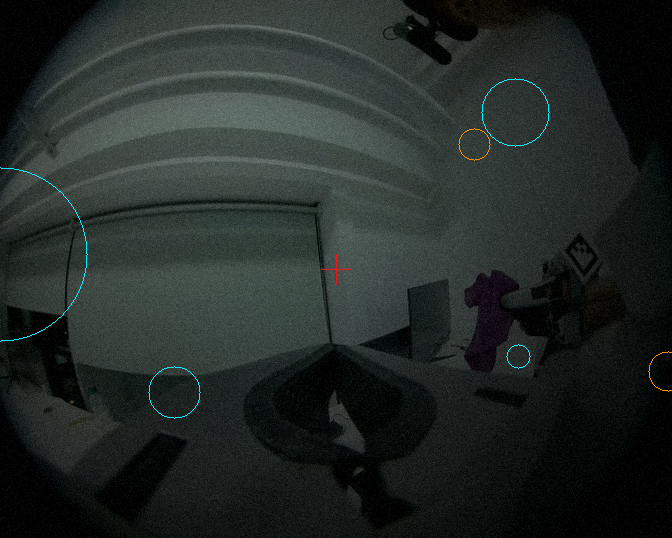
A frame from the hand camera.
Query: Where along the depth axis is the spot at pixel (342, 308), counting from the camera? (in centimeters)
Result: 74.1
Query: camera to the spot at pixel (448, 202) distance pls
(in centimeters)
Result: 112.8
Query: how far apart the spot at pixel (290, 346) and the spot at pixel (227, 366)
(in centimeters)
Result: 33.0
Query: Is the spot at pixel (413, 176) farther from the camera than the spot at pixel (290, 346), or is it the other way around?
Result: spot at pixel (413, 176)
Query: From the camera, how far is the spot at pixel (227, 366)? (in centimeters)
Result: 59.9
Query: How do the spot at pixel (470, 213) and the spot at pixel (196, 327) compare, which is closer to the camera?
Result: spot at pixel (196, 327)
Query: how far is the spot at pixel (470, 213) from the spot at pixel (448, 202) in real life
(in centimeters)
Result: 21.6
